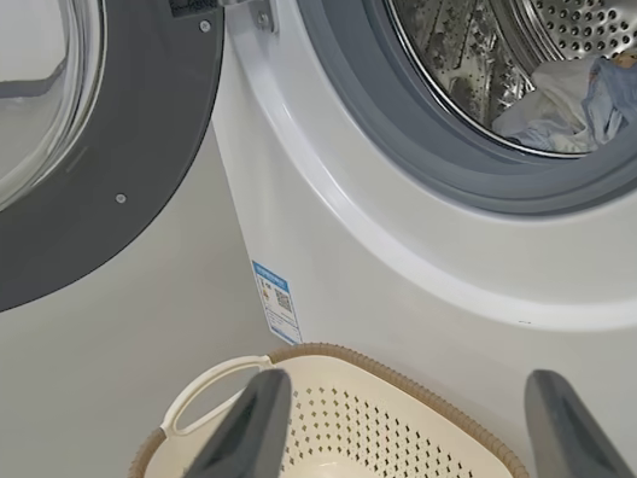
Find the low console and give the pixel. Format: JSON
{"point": null}
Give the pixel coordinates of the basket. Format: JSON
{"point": [411, 461]}
